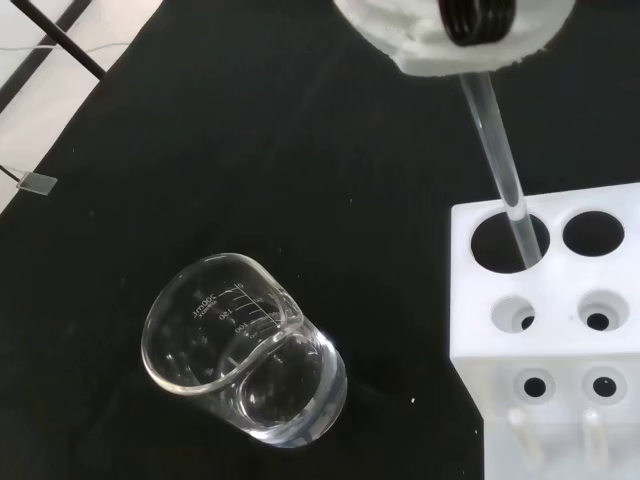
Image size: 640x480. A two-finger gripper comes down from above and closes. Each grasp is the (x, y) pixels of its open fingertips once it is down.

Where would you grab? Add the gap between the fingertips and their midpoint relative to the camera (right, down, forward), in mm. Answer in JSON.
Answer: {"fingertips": [[173, 422], [295, 272]], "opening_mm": 90, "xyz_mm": [-41, 50, 293]}

